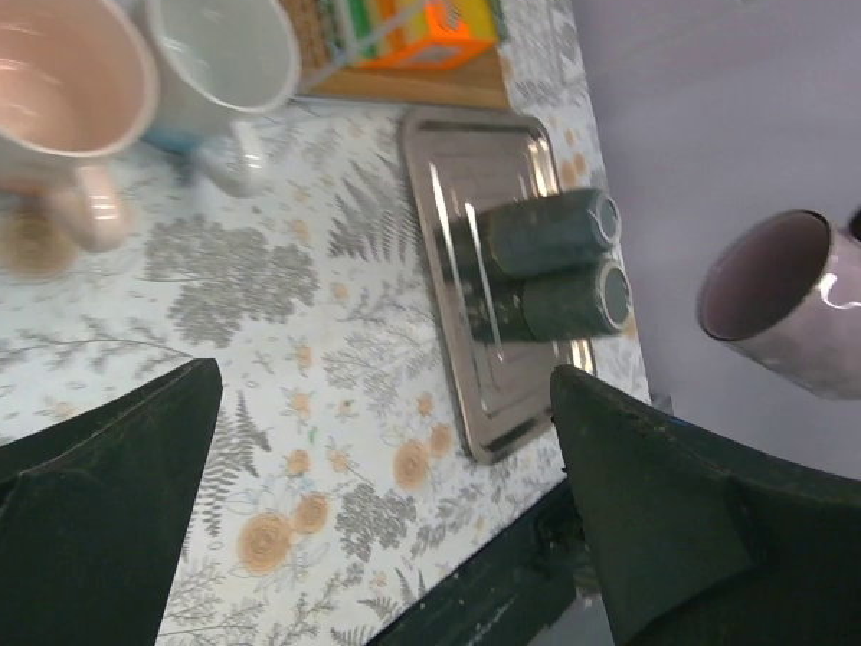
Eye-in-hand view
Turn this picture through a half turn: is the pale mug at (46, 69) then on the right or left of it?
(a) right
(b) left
a
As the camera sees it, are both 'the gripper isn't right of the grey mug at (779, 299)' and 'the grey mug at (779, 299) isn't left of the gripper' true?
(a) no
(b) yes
b
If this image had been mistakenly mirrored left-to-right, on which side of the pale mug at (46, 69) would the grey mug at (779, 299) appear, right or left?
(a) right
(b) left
b
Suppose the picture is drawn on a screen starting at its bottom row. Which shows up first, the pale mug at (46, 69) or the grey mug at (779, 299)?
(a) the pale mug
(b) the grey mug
b
